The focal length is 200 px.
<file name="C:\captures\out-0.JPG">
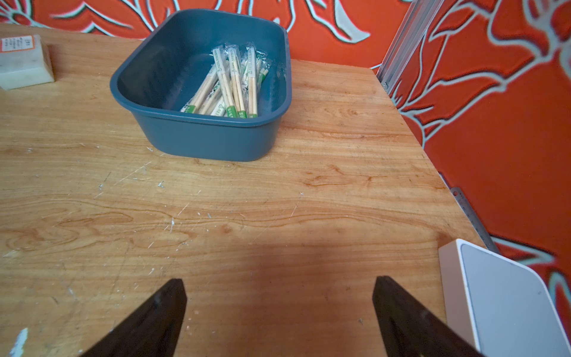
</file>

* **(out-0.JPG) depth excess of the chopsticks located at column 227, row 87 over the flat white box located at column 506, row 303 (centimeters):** 13.6
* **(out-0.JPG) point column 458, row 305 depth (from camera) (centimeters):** 15.5
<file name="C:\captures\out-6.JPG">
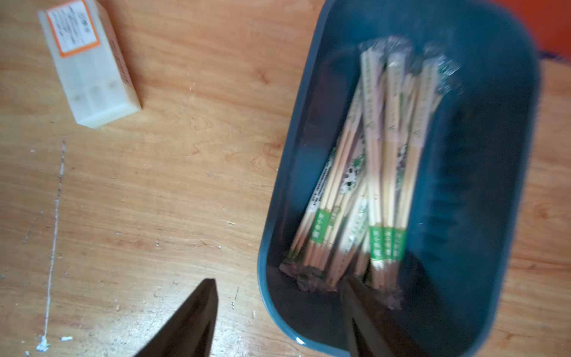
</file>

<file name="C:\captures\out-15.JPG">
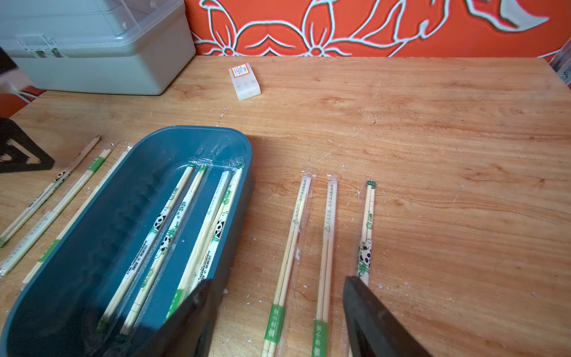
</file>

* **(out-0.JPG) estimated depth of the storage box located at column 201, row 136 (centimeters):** 19.3
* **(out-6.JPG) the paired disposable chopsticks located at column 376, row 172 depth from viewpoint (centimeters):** 18.9
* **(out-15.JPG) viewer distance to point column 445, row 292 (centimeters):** 19.1
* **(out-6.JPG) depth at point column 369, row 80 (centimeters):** 19.1
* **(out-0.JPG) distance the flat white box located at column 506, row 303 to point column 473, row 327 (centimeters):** 4.2
